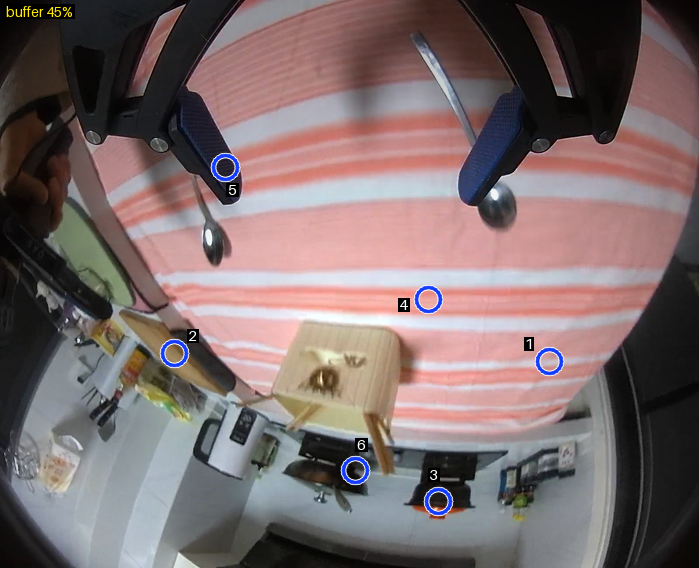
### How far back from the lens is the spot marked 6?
39.4 inches

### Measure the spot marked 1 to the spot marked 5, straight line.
18.9 inches

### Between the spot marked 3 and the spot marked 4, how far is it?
29.7 inches

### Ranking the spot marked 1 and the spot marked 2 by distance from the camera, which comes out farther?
the spot marked 2

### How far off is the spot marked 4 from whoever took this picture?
12.4 inches

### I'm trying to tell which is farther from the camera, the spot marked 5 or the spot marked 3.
the spot marked 3

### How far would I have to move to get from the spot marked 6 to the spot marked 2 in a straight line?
37.5 inches

